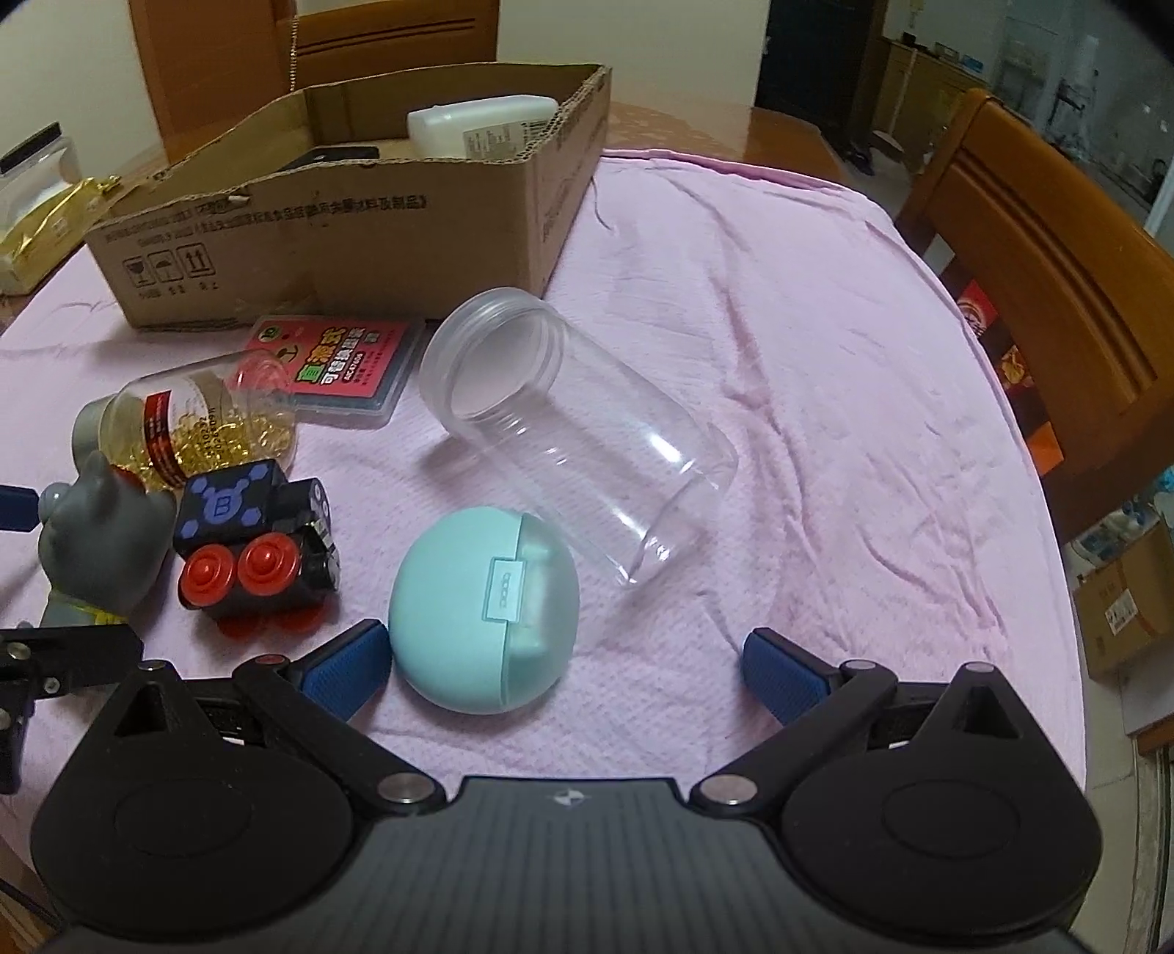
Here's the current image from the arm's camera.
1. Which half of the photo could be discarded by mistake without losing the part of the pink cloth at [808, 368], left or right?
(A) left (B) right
(A) left
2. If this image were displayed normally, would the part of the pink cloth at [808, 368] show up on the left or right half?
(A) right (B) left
(A) right
